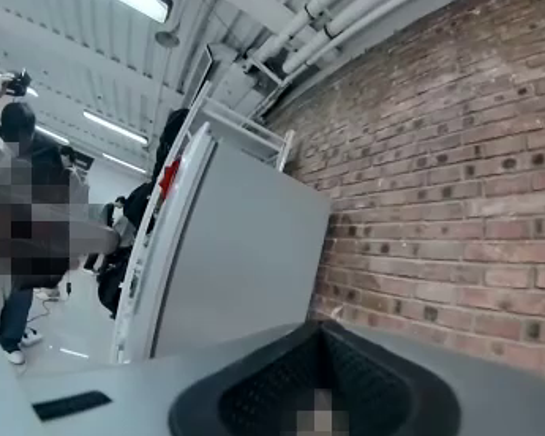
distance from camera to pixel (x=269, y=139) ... 150 centimetres
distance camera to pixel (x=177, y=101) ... 305 centimetres
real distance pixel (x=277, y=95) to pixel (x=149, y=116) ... 301 centimetres
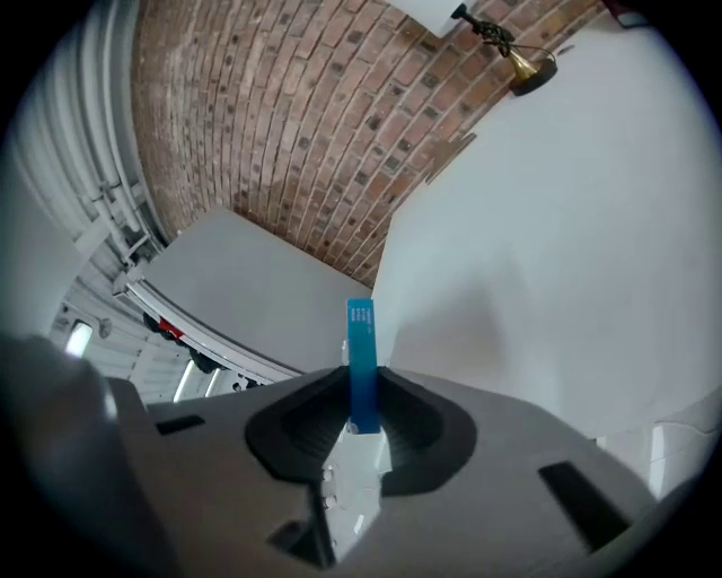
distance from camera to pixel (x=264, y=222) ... 79 centimetres
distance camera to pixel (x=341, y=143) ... 45 centimetres
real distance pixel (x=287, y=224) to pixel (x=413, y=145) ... 65 centimetres
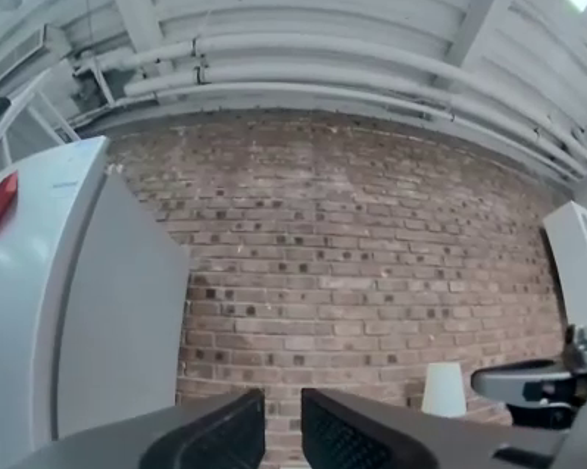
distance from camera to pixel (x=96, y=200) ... 32 centimetres
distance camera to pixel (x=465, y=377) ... 69 centimetres
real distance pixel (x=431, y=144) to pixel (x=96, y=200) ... 169 centimetres
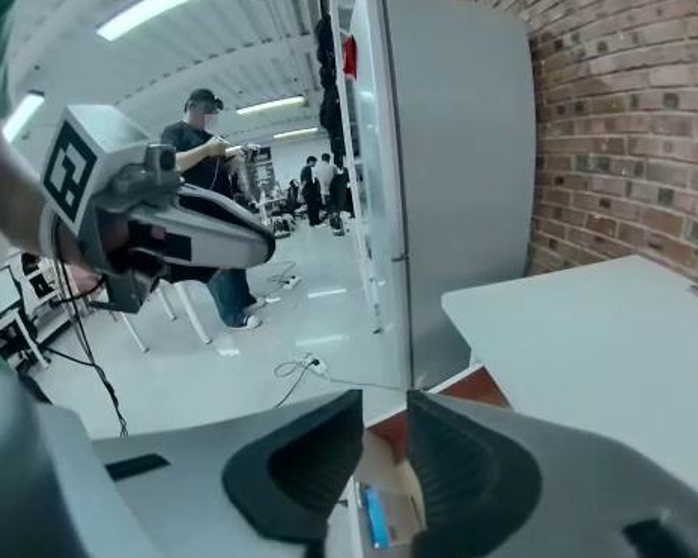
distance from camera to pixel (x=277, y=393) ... 114 centimetres
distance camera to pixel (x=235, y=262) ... 16 centimetres
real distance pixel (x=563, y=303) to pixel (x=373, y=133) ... 65 centimetres
